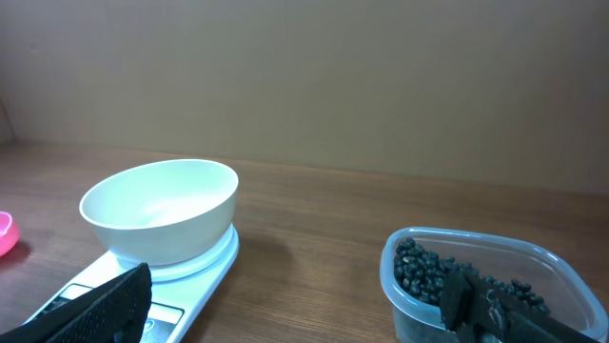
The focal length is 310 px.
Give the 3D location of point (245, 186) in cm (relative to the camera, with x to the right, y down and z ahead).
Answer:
(-10.5, 2.9, 57.7)

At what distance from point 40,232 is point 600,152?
888 millimetres

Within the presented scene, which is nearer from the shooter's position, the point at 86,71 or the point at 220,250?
the point at 220,250

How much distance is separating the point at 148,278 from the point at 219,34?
59.6 cm

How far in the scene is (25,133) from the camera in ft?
2.838

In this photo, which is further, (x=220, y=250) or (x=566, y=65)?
(x=566, y=65)

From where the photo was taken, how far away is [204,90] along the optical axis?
0.657 m

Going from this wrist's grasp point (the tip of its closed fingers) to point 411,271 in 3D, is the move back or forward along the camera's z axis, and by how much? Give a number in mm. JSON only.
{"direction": "forward", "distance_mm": 176}

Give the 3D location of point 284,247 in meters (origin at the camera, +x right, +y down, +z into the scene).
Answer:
(-0.022, 0.102, 0.412)

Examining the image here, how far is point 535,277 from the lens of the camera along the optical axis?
290 mm

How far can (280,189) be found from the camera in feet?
1.860

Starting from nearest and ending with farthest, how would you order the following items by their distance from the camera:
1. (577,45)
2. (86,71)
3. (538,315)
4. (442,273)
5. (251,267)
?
(538,315), (442,273), (251,267), (577,45), (86,71)

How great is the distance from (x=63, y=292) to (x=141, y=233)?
0.416ft

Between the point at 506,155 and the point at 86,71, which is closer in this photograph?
the point at 506,155

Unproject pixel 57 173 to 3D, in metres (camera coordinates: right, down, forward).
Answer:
(-0.515, 0.007, 0.645)

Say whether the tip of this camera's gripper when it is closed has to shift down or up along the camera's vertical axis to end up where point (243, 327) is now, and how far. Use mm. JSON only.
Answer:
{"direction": "down", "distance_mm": 118}

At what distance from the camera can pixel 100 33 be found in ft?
2.194

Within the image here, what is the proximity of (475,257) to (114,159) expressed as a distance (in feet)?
2.433

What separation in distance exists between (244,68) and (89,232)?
391 millimetres

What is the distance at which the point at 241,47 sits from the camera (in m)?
0.597

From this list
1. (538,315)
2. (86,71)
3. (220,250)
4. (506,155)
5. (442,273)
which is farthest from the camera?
(86,71)

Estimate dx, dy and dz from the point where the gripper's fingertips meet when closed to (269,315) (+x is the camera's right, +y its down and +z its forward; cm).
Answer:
(-3.2, 11.3, 21.8)

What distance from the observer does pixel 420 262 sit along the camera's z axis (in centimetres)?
27.9

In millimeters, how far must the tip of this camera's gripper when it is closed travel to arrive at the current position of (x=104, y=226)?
255

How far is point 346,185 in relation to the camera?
575 mm

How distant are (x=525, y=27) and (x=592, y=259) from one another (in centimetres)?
33.8

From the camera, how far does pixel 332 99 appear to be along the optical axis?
590 mm
